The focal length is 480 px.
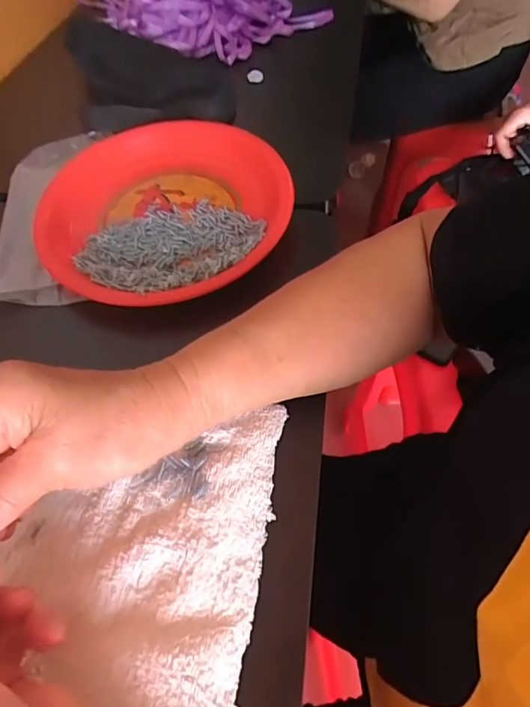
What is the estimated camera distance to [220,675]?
0.23 meters

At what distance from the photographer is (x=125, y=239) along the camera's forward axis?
426 millimetres

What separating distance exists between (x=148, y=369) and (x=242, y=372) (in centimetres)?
4.9

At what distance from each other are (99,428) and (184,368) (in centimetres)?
5.5

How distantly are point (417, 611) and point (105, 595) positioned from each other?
180 mm

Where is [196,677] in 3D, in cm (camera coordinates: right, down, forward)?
(-3.2, 15.1, 22.2)

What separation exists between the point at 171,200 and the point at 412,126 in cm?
90.1

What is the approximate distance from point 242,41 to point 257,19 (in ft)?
0.20

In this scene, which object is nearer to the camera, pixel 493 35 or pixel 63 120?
pixel 63 120

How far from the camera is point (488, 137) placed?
3.642ft

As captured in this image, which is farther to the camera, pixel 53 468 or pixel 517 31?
pixel 517 31

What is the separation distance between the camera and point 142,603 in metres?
0.25

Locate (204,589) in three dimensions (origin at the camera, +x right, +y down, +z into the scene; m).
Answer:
(-0.031, 0.123, 0.248)

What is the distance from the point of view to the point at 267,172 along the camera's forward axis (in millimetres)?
444

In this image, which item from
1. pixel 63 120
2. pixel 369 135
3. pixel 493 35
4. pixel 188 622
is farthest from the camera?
pixel 369 135

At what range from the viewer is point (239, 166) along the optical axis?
45.9 centimetres

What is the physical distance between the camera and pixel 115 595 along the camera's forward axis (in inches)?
9.95

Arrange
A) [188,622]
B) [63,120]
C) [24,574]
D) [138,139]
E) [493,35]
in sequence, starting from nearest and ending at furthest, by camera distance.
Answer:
1. [188,622]
2. [24,574]
3. [138,139]
4. [63,120]
5. [493,35]

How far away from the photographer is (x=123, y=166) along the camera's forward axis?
477 millimetres

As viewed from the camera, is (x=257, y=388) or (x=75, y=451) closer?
(x=75, y=451)

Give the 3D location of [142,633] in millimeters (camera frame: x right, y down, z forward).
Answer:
(-61, 140, 237)

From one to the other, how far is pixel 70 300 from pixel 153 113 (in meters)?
0.23

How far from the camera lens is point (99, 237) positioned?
43.0 centimetres
